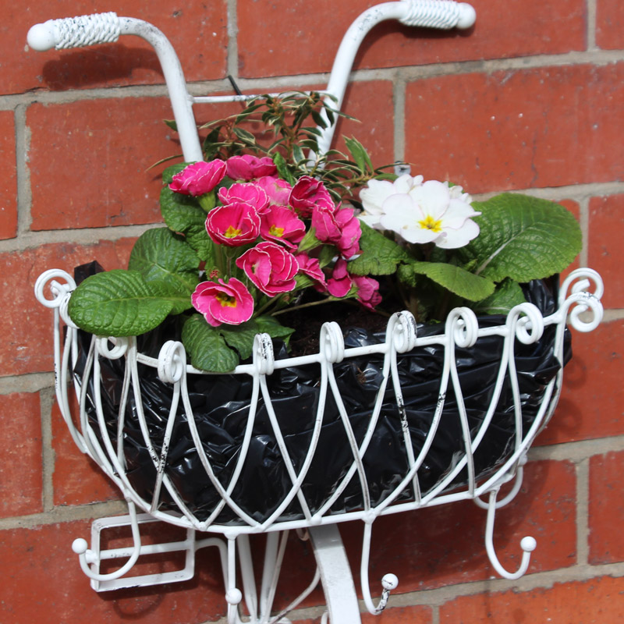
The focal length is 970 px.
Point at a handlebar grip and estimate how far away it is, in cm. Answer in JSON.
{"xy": [75, 32], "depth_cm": 48.9}
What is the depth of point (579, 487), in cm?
62.4
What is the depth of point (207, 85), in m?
0.560
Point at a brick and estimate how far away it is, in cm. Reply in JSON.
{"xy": [462, 536], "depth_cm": 61.6}
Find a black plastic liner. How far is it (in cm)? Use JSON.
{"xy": [301, 413], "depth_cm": 43.6}
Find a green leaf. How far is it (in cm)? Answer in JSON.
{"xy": [523, 239], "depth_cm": 48.2}
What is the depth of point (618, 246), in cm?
60.4
